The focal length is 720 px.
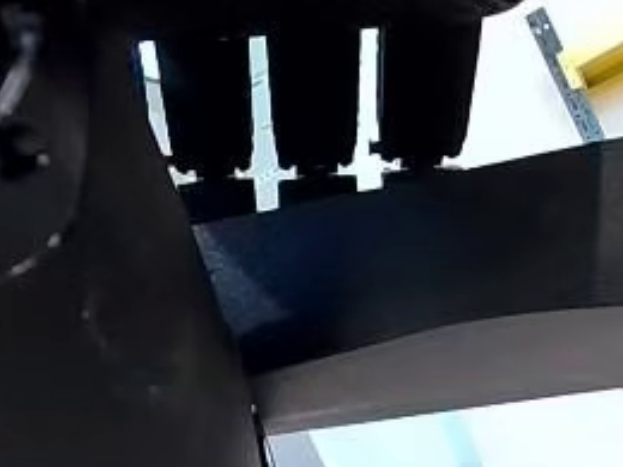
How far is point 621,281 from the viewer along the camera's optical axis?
8.4 cm

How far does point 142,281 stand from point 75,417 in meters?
0.015

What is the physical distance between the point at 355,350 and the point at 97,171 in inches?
1.61

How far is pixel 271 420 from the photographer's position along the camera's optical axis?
3.70 inches

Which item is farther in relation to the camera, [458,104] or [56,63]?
[458,104]

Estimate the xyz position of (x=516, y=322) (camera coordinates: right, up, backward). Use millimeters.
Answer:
(23, -10, -85)

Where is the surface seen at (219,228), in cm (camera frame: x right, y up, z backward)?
(-1.2, 0.1, -9.3)

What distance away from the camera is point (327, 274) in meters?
0.088

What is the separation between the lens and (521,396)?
0.098m

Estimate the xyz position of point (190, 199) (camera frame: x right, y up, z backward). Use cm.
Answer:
(-1.8, 0.5, -10.5)

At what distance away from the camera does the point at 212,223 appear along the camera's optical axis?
9.3 centimetres

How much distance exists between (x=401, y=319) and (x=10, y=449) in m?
0.045

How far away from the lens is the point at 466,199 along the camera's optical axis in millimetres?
90

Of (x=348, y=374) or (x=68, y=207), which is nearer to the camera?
(x=68, y=207)

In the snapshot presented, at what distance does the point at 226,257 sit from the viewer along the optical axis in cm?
9.1

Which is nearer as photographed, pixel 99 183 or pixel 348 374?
pixel 99 183

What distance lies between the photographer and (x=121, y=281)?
0.198 feet

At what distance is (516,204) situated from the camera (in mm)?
88
